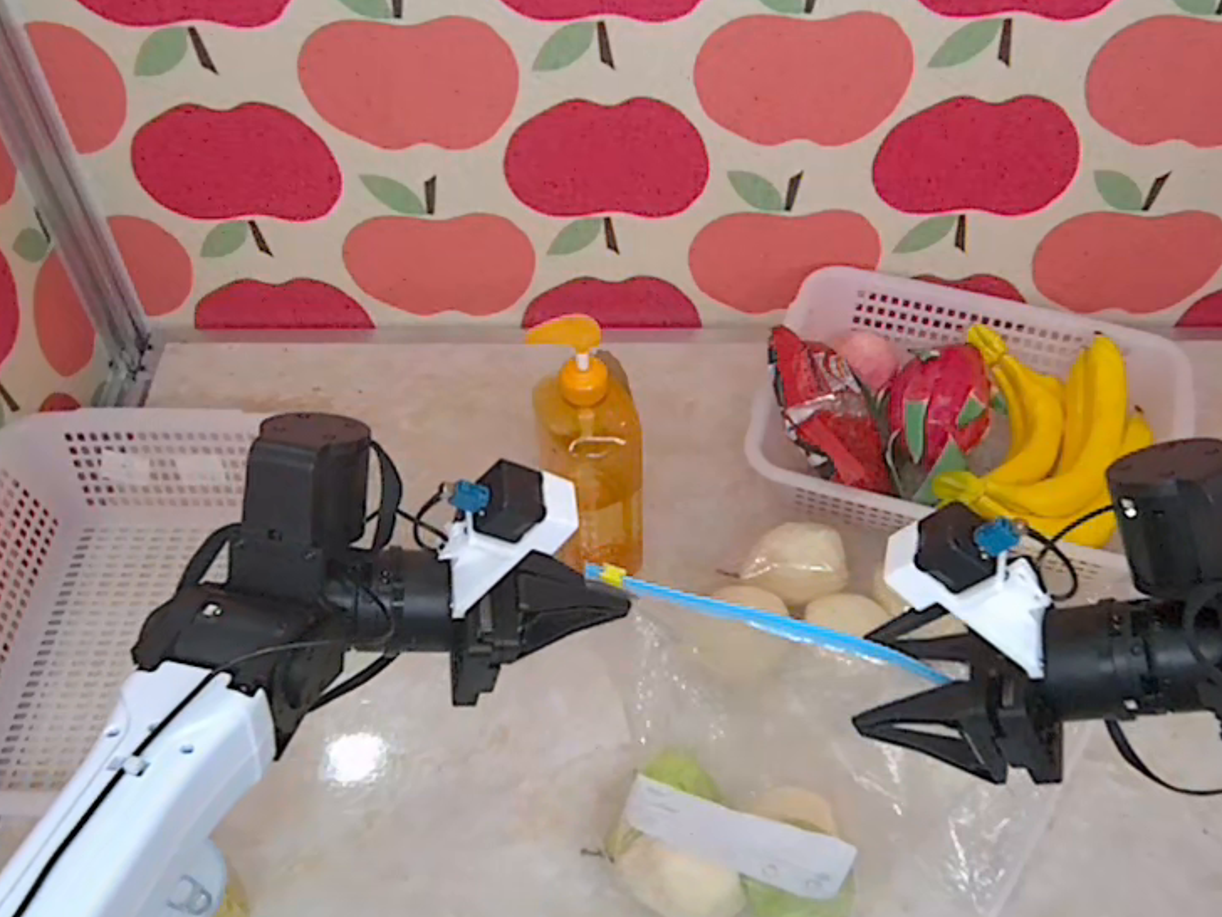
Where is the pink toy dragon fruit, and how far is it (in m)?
(945, 415), 1.066 m
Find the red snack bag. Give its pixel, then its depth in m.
(821, 403), 1.016 m
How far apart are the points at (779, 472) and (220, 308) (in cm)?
61.7
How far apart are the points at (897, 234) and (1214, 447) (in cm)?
65.6
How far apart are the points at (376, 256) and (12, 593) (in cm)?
44.6
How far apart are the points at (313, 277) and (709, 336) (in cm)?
40.2
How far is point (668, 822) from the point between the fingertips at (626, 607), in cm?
13.6
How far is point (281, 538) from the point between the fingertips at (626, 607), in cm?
20.4
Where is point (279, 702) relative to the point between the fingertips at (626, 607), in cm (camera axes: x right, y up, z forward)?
-15.9, -2.6, -14.6
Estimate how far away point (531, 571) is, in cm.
68.1
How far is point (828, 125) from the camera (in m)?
1.103
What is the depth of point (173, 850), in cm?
50.5
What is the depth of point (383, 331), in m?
1.283
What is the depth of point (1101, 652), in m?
0.589
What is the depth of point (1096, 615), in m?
0.602
